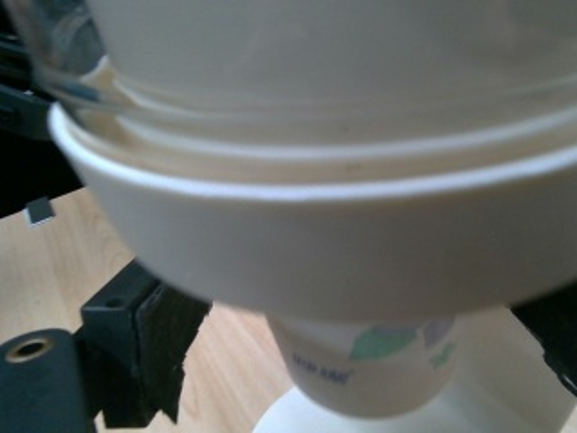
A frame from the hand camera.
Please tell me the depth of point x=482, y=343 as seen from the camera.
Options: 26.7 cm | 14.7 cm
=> 14.7 cm
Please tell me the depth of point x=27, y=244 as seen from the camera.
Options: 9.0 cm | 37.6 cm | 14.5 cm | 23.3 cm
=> 37.6 cm
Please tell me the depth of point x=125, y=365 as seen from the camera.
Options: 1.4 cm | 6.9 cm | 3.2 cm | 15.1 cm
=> 6.9 cm
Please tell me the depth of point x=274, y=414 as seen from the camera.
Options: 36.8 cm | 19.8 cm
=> 19.8 cm
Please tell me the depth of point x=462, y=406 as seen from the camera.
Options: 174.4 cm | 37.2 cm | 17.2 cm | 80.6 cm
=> 17.2 cm
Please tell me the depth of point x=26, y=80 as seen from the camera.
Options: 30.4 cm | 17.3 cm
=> 30.4 cm
